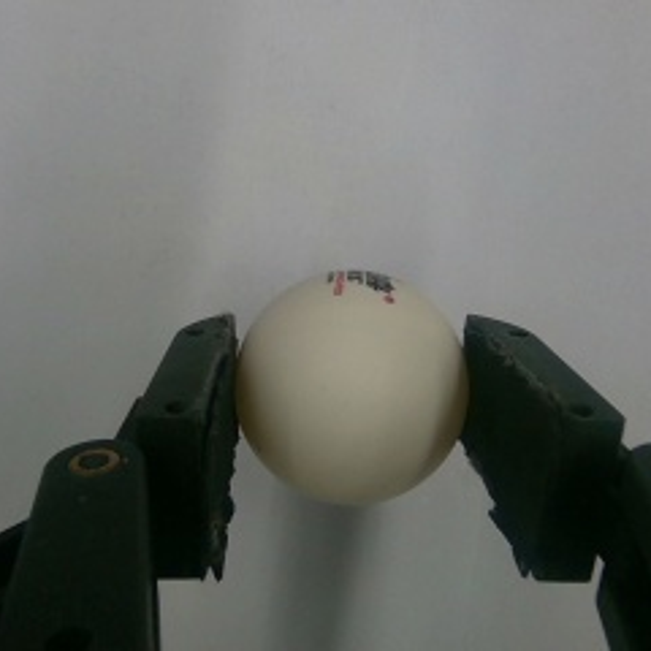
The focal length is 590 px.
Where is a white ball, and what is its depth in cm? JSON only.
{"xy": [351, 367], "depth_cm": 7.6}
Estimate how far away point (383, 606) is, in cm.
14.0
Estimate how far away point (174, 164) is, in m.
0.149
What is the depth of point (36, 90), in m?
0.153
